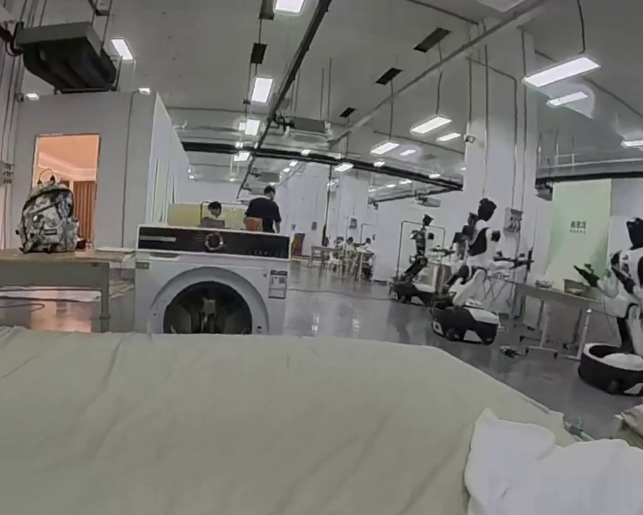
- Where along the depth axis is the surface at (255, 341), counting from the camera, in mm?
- around 946 millimeters
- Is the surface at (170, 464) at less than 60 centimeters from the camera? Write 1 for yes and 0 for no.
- 1
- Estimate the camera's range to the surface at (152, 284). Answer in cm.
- around 143 centimeters
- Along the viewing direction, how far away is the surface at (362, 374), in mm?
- around 795 millimeters
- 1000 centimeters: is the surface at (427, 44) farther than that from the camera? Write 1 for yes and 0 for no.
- 0
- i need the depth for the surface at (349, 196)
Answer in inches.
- around 299 inches
